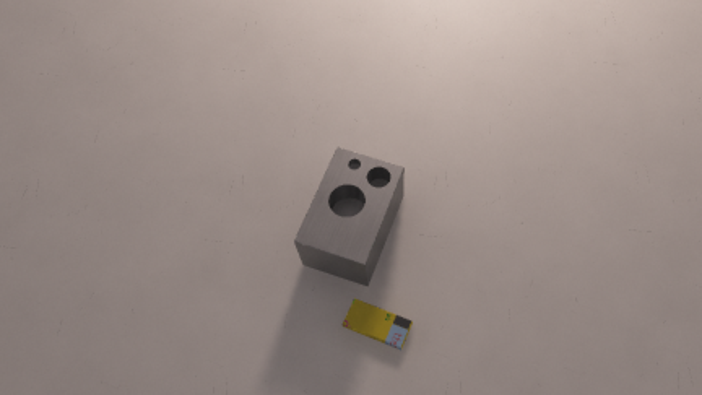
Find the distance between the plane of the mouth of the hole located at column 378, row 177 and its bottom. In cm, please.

2.0 centimeters

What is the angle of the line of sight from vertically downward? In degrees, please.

28 deg

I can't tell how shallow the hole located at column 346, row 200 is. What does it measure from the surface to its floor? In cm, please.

2.3 centimeters

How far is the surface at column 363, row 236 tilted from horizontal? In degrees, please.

0 deg

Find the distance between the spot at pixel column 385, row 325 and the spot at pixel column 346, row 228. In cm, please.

8.6 centimeters

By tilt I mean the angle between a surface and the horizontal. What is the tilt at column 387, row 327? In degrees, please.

0 deg

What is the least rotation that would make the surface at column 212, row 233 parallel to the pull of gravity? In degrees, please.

90 deg

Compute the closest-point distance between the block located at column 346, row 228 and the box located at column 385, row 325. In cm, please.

1.5 centimeters

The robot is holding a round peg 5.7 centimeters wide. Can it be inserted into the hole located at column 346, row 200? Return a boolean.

False

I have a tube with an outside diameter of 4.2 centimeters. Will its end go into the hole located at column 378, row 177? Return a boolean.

False

